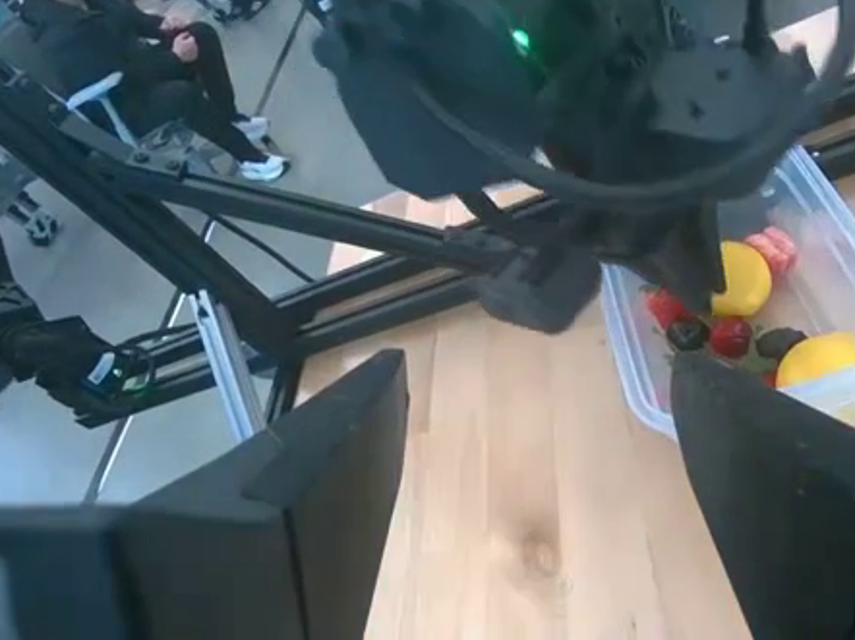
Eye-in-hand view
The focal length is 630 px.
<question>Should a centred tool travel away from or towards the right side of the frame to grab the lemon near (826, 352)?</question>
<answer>Towards</answer>
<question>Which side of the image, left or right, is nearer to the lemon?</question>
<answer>Right</answer>
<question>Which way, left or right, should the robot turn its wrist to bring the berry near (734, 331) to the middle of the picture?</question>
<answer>Right</answer>
